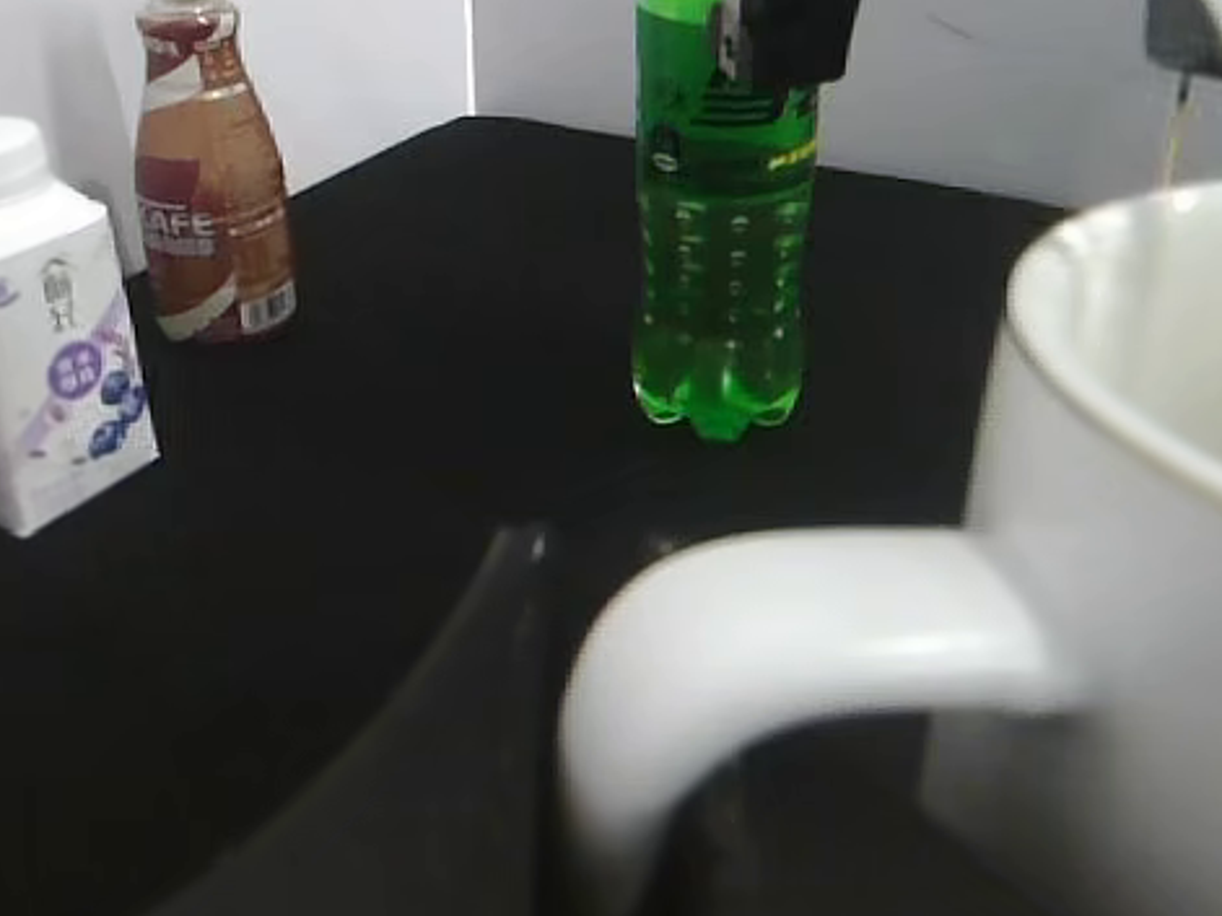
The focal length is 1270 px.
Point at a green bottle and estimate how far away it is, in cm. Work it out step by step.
Location: (730, 149)
Edges: (639, 201), (810, 204)
Apparent span = sqrt((810 - 639)^2 + (204 - 201)^2) = 171 px
Physical span: about 6.1 cm
Depth = focal length * physical span / apparent span = 1270 * 6.1 / 171 = 45.3 cm
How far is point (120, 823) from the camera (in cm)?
31.7
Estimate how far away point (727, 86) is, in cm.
42.0
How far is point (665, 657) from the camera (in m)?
0.075
